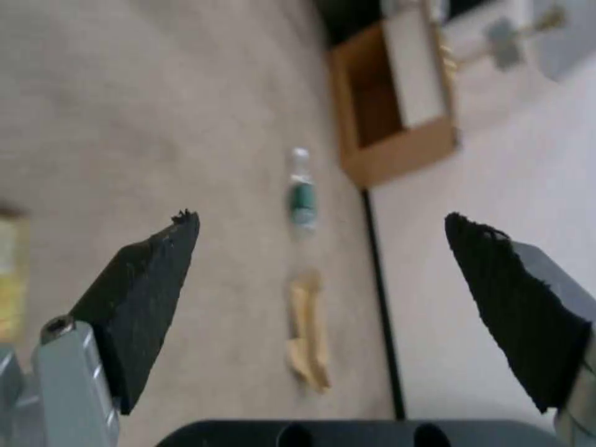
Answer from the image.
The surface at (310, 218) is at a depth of 27.5 inches.
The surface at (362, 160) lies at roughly 48.1 inches from the camera.
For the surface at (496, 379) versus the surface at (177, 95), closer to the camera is the surface at (177, 95).
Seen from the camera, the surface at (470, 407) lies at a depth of 45.5 inches.
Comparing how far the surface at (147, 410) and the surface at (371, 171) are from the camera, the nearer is the surface at (147, 410).
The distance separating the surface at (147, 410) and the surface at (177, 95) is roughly 12.6 inches.
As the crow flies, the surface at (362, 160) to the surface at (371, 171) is 4.0 inches.
